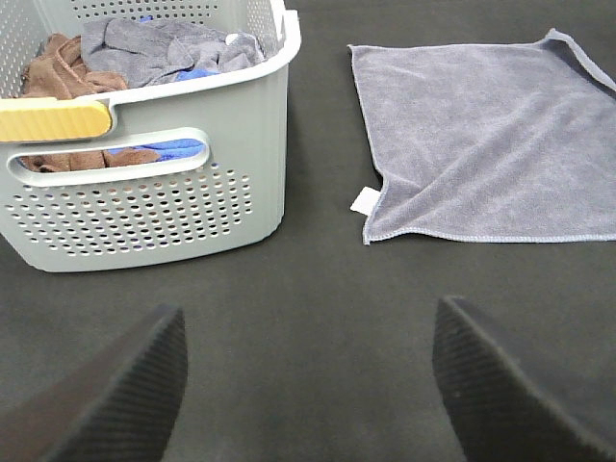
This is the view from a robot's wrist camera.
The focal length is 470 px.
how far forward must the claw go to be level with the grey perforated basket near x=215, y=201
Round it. 25cm
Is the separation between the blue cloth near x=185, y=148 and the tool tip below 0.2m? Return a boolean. false
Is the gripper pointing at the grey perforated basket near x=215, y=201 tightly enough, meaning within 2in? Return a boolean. false
